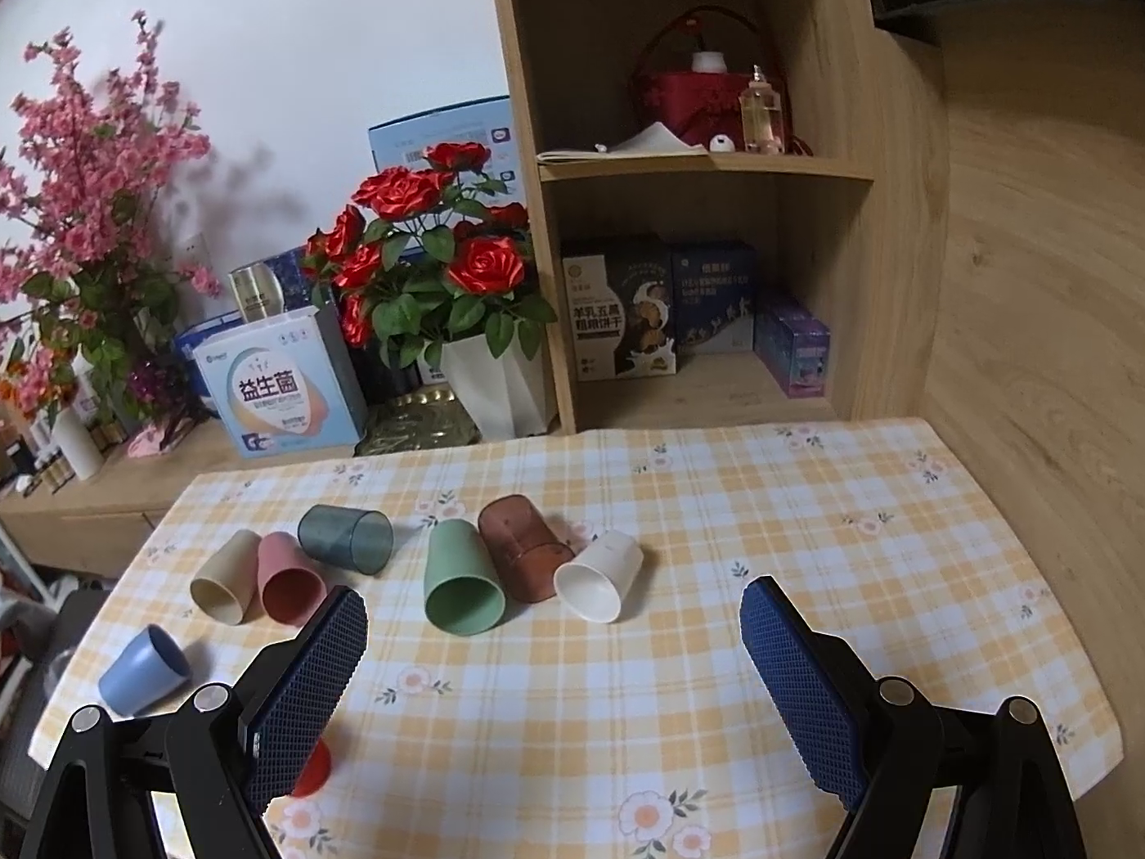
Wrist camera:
Would the white cup at (608, 563) go between two walls 0.09 m apart? Write 1 for yes and 0 for no. 1
At what distance from the camera does the printed flower at (645, 817) appear, in m? It's 0.286 m away.
How far does the white cup at (608, 563) extend at its longest, in m? It measures roughly 0.084 m.
I want the one farther from the camera, the red cup at (291, 585) or the blue cup at (150, 670). The red cup, by depth.
Please give distance of the white cup at (608, 563) from the blue cup at (150, 670). Use m. roughly 0.478 m
i need the depth for the white cup at (608, 563)
Use m. Close to 0.423 m.
Could you work out the distance between the printed flower at (645, 817) and the red cup at (291, 585), in m? Roughly 0.428 m.
